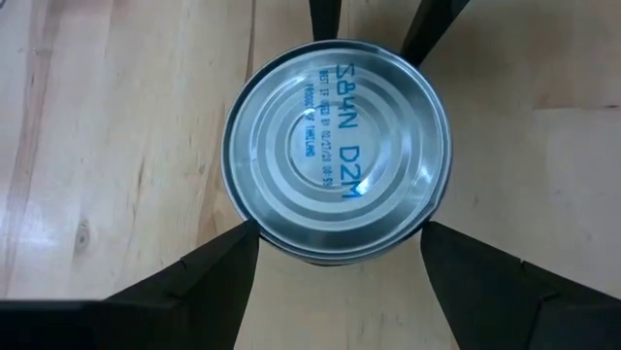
In the end effector frame, what up/down move lines me up with the small tin can seen at (338, 151)? Give it in inches. Answer in a sentence.
Offset is 1.2 inches up.

what is distance of the small tin can seen at (338, 151) to the camera
Give it in inches. Answer in a sentence.
The camera is 3.8 inches from the small tin can seen at (338, 151).

